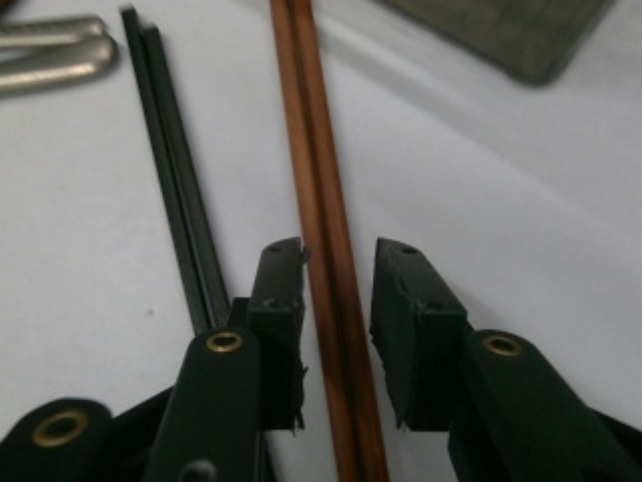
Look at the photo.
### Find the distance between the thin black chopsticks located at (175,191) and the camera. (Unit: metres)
0.135

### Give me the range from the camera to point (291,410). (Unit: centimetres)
7.4

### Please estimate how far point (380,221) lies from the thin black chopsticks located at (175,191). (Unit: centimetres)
6.5

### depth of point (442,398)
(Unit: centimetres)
7.4

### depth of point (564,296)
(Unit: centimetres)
12.9

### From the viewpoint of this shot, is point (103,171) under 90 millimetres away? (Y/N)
N

